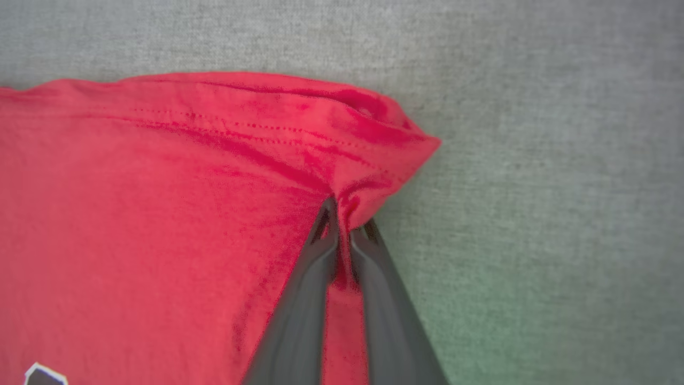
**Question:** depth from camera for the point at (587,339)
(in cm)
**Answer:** 8.0

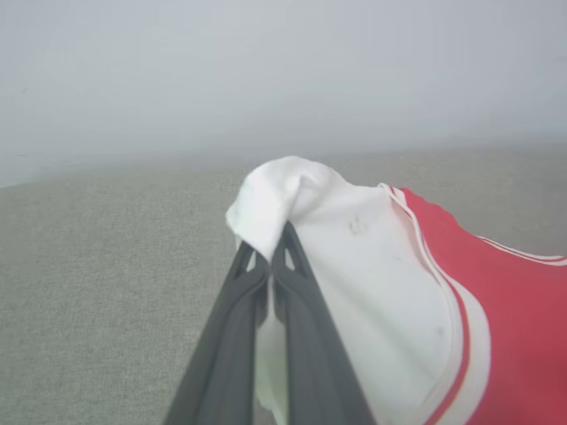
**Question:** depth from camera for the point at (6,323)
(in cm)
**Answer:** 24.2

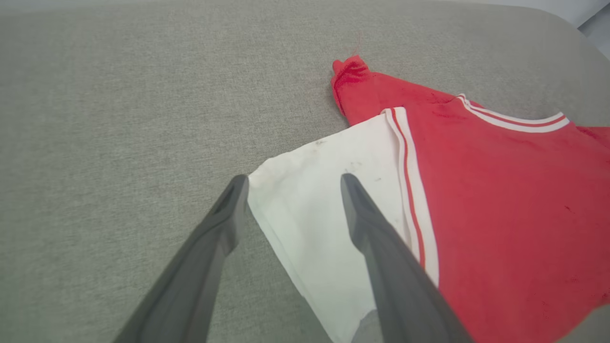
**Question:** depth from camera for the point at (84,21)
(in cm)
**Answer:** 23.2

